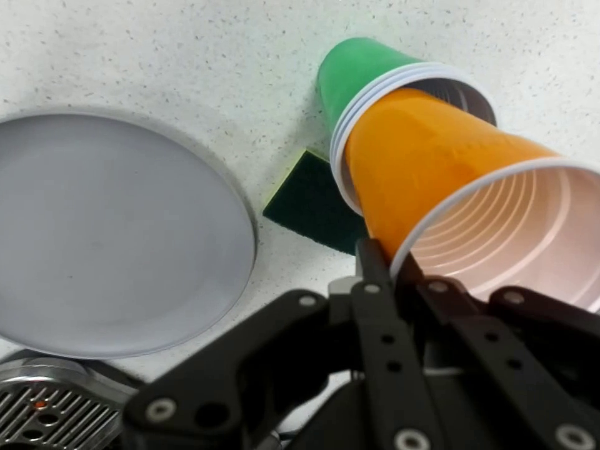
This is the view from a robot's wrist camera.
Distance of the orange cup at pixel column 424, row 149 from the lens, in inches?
6.3 inches
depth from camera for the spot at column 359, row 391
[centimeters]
9.1 centimeters
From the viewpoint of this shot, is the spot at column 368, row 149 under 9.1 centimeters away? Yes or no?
no
